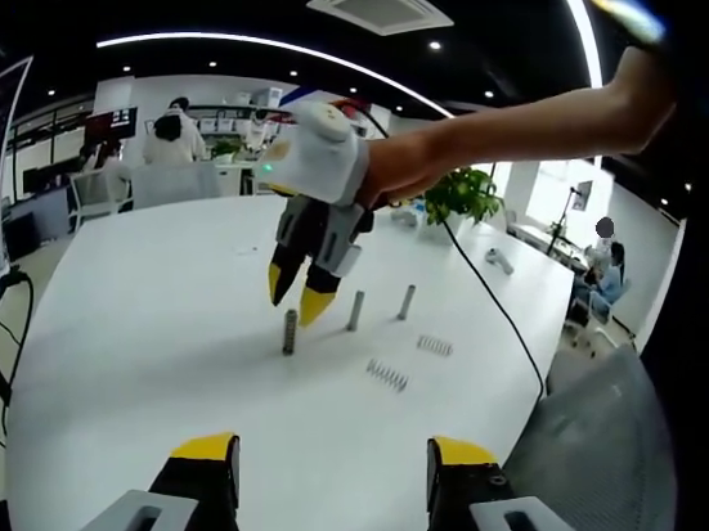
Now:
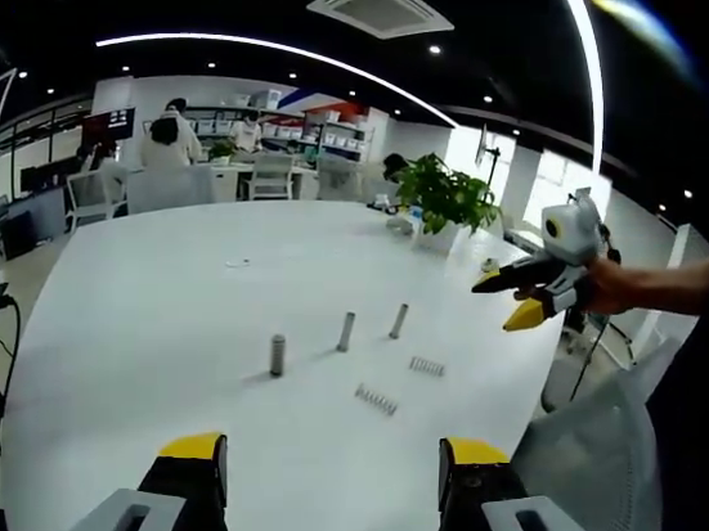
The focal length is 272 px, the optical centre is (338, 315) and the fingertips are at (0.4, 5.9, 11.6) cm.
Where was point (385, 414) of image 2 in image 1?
[395, 390]
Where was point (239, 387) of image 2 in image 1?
[251, 366]
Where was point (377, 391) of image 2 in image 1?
[388, 367]
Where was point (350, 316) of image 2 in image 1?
[360, 295]
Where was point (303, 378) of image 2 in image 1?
[313, 356]
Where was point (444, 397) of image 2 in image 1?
[452, 375]
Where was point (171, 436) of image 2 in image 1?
[183, 429]
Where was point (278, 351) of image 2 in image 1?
[291, 327]
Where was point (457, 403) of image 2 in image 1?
[465, 380]
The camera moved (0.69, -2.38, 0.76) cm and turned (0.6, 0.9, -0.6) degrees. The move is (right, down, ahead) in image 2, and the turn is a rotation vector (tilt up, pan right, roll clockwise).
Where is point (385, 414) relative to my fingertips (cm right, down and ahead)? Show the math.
Match in image 1: (395, 390)
Lens distortion: too large to triangulate
Depth by eye ≈ 29.5 cm
Right of the camera ≈ 5.4 cm
Down from the camera ≈ 11.5 cm
From the fingertips = (right, down, depth) − fingertips = (5.4, 11.5, 29.5) − (0.4, 5.9, 11.6) = (5.0, 5.6, 17.9) cm
Between the fingers? no
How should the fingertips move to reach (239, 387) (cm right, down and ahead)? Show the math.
Match in image 1: (251, 366)
Lens distortion: too large to triangulate
Depth by eye ≈ 28.8 cm
Right of the camera ≈ -11.2 cm
Down from the camera ≈ 8.2 cm
From the fingertips = (right, down, depth) − fingertips = (-11.2, 8.2, 28.8) − (0.4, 5.9, 11.6) = (-11.6, 2.3, 17.2) cm
Between the fingers? no
